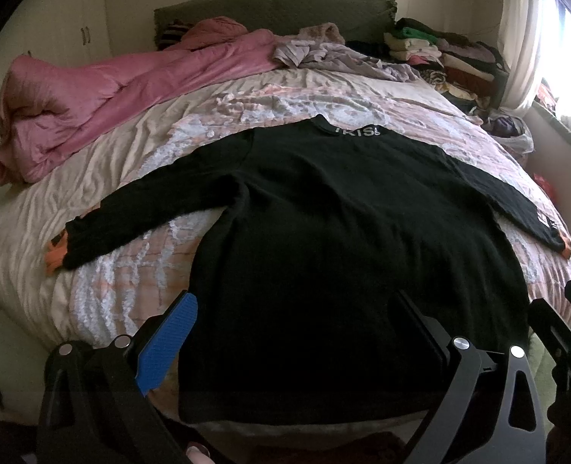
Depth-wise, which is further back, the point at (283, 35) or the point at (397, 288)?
The point at (283, 35)

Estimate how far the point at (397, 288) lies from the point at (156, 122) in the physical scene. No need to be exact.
67 cm

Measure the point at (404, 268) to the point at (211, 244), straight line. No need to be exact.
20 cm

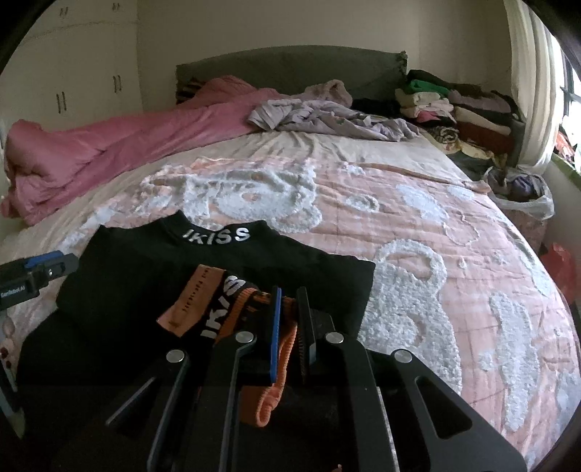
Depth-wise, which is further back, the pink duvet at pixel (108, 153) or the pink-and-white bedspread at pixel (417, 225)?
The pink duvet

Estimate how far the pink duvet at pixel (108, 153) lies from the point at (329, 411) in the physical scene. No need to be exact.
101 cm

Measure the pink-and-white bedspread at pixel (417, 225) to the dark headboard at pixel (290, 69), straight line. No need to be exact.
178 cm

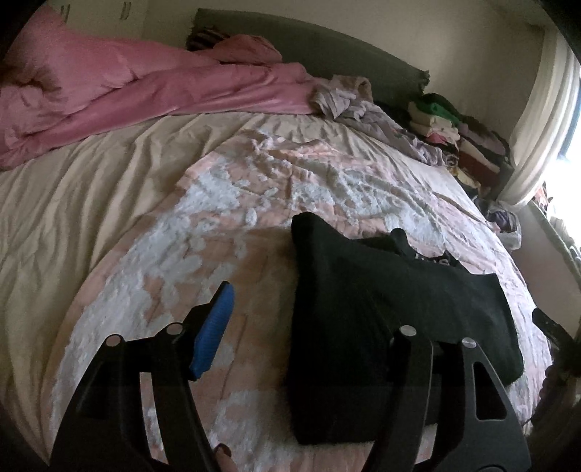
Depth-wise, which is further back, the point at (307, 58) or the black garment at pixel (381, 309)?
The point at (307, 58)

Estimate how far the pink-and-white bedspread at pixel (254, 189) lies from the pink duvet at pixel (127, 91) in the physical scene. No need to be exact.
50 cm

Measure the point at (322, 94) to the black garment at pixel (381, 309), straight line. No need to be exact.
85 cm

